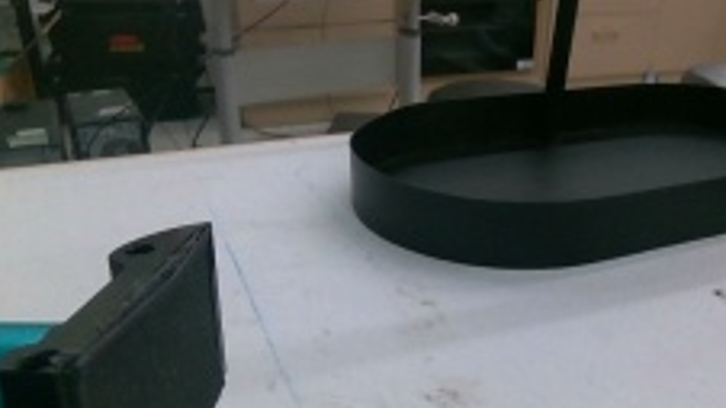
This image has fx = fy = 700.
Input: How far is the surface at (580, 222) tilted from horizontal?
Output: 87 deg
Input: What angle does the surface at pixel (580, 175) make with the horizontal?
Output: 1 deg
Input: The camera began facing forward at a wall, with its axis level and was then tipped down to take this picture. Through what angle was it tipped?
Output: 23 deg
